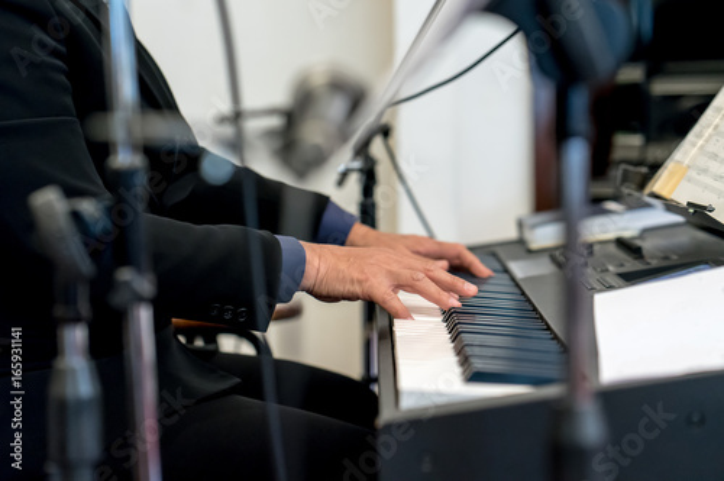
Along the viewing direction, how far away is the microphone stand near (369,219)? Answer in a sentence.
Answer: The microphone stand near (369,219) sits 1.96 m from the camera.
